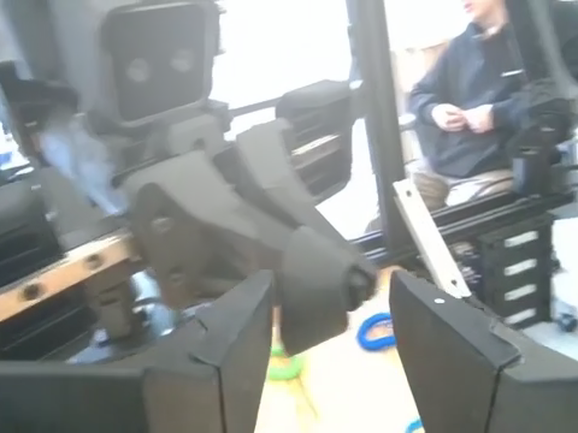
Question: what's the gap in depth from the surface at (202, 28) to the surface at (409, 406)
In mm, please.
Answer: 161 mm

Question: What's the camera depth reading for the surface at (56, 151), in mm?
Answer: 205 mm

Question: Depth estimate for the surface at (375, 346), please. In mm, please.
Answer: 378 mm

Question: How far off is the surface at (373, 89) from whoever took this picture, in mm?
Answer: 437 mm

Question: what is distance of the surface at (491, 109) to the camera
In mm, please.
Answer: 1105 mm

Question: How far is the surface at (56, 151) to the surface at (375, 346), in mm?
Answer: 314 mm

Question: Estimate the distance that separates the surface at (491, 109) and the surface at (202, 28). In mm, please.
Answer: 1160 mm

